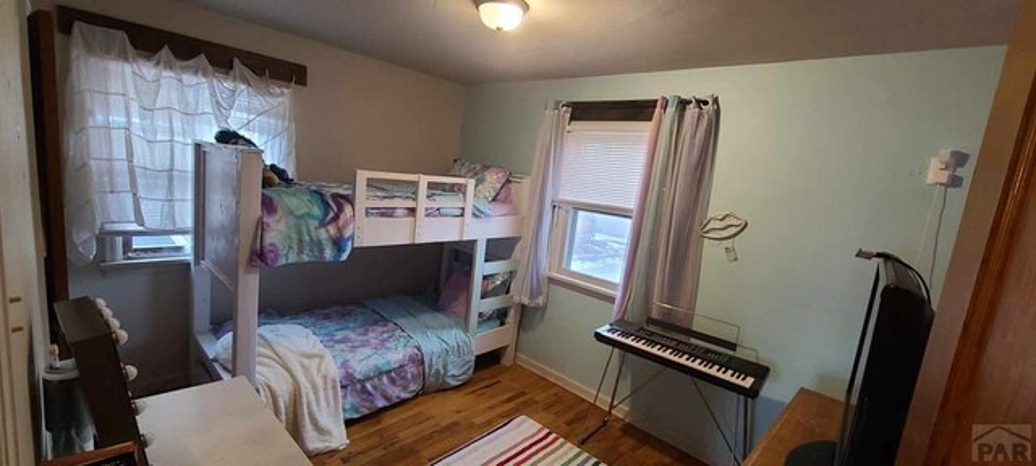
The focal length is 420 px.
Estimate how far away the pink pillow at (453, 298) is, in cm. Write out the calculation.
Opposite edges: (463, 271), (455, 317)
Physical span ~ 35.5 cm
Span in the image = sqrt((463 - 455)**2 + (317 - 271)**2) = 47 px
Distance = focal length * physical span / span in the image = 420 * 35.5 / 47 = 317.2 cm
